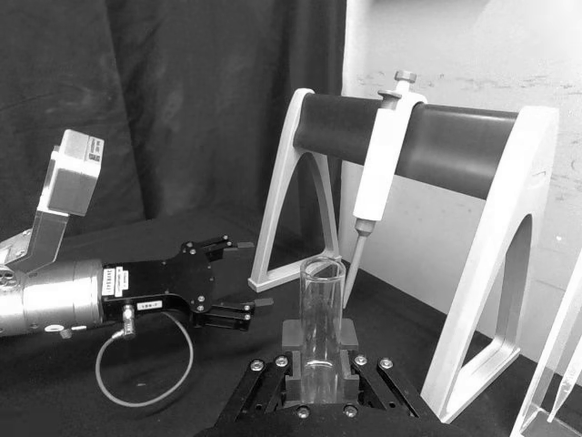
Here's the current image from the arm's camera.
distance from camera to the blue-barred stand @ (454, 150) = 302 millimeters
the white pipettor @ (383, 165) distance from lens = 321 millimeters
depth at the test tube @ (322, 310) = 143 millimeters
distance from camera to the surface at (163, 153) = 721 millimeters
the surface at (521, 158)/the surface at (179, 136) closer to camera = The surface at (521, 158)
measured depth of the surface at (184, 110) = 711 millimeters
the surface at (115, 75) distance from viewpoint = 617 millimeters
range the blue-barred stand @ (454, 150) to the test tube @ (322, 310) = 224 millimeters
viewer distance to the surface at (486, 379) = 361 millimeters
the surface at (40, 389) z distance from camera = 352 millimeters
